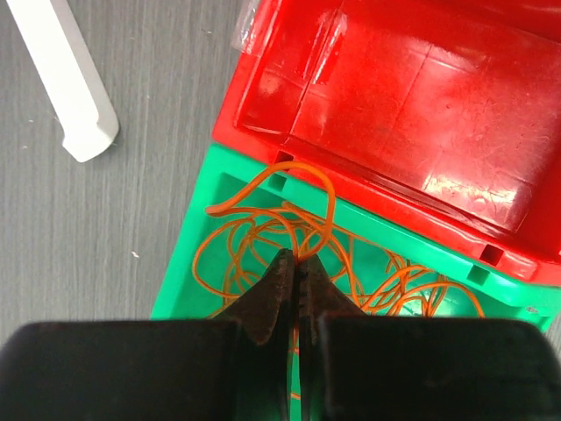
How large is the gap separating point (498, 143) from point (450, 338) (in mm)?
204

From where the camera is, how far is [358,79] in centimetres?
21.7

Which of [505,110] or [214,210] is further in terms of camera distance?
[505,110]

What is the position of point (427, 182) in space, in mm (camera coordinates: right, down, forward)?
(85, -16, 214)

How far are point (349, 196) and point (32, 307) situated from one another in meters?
0.30

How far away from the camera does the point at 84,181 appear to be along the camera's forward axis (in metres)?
0.29

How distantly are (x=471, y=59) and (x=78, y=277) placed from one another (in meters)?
0.31

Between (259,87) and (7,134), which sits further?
(7,134)

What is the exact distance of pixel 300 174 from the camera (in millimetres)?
157

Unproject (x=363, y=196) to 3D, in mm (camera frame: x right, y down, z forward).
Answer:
(34, -6, 151)

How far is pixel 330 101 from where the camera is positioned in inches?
8.79

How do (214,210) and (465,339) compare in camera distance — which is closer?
(465,339)

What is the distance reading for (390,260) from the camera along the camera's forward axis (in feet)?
0.73

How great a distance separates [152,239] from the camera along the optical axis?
277mm

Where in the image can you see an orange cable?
(318, 196)

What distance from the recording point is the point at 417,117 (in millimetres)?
211

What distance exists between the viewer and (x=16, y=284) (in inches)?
12.65

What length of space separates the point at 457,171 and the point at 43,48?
0.27 meters
